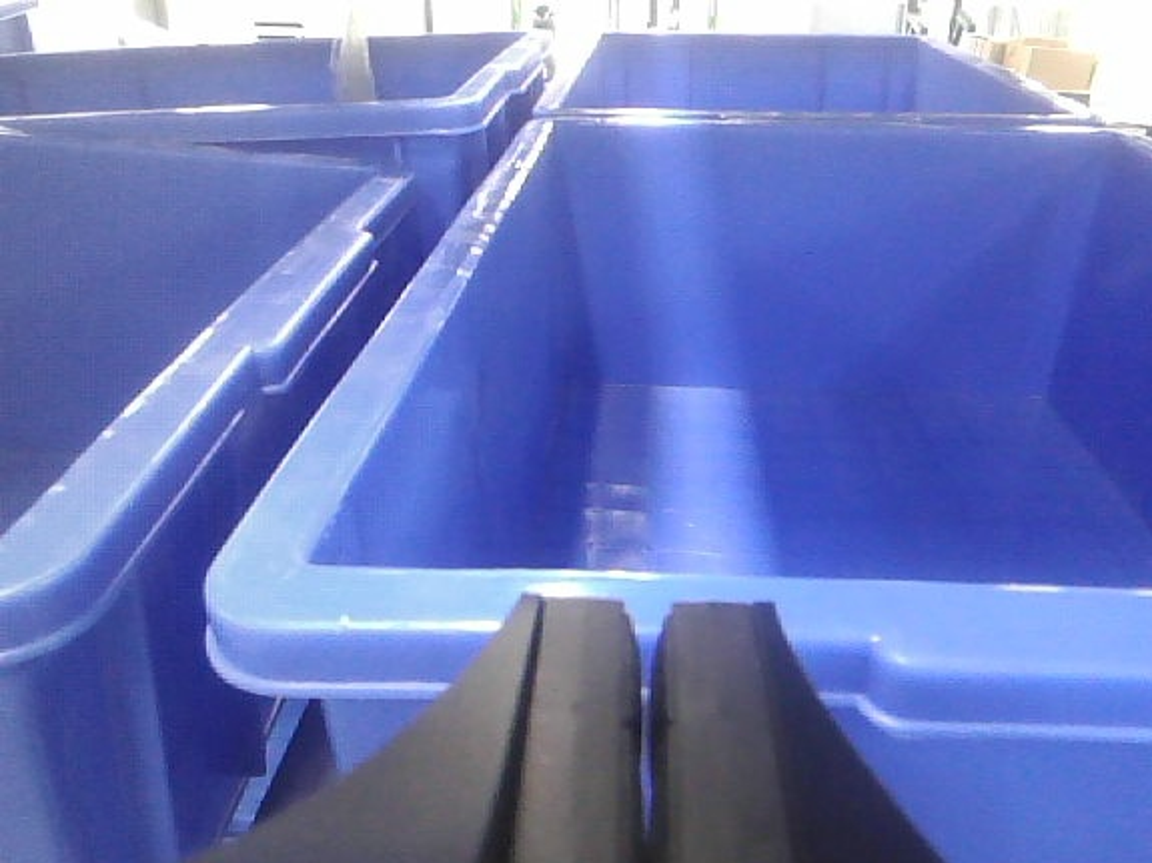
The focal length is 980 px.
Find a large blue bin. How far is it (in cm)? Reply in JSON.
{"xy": [670, 71], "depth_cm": 96.0}
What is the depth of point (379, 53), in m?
0.765
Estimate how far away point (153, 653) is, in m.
0.225
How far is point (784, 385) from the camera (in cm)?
63.0
